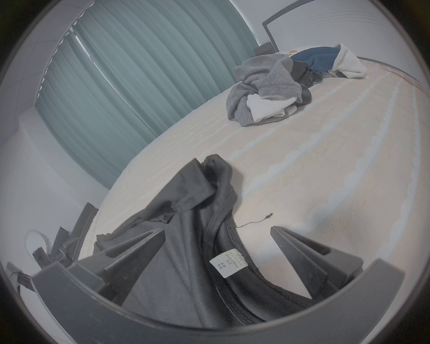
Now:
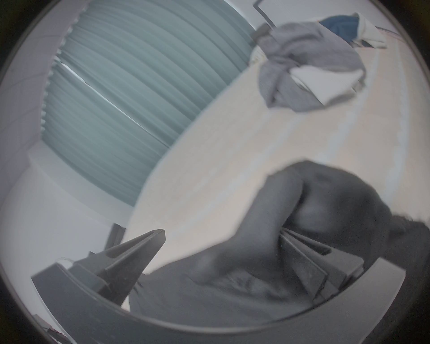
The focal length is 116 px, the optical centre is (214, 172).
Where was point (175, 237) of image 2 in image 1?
[143, 203]
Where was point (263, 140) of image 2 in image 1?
[214, 142]
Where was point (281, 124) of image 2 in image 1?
[229, 133]
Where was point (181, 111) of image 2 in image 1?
[173, 107]
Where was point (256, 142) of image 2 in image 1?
[211, 142]
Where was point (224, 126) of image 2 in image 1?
[199, 128]
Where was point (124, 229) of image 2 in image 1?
[97, 210]
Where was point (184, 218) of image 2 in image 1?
[153, 189]
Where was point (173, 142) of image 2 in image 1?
[160, 134]
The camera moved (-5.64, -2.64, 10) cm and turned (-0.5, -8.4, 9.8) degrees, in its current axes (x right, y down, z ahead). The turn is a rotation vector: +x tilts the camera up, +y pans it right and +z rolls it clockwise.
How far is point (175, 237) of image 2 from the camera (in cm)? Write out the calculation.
Match in image 1: (143, 203)
Lens distortion: too large to triangulate
Depth by eye: about 22.8 cm
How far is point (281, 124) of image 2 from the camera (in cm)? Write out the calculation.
Match in image 1: (229, 133)
Lens distortion: too large to triangulate
Depth by eye: about 17.7 cm
